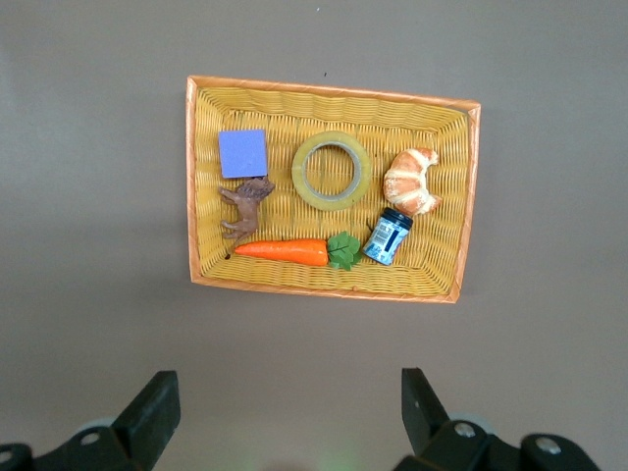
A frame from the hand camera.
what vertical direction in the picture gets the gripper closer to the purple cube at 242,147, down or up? up
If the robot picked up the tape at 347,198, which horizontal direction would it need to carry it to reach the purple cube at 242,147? left
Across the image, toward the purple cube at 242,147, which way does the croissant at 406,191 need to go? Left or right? left
